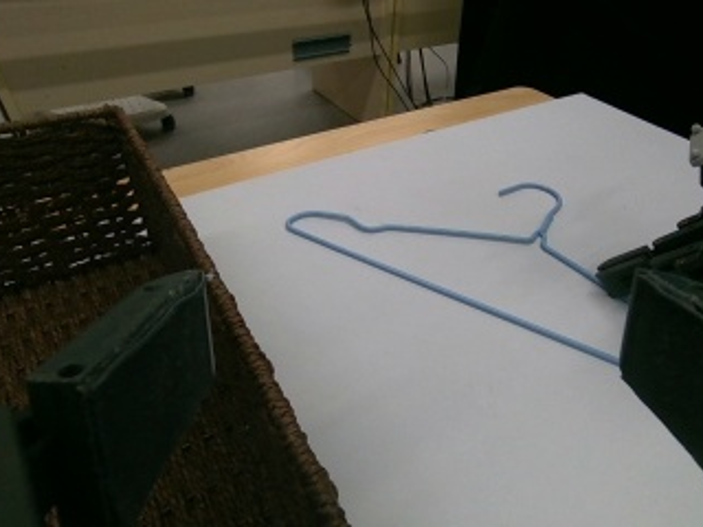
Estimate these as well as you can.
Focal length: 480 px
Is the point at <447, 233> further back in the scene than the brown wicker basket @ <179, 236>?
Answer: Yes.
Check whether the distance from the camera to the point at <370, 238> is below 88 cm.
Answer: Yes.
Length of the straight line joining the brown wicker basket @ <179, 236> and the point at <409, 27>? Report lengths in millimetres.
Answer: 1709 mm.
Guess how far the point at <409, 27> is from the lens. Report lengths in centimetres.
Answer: 169 cm.
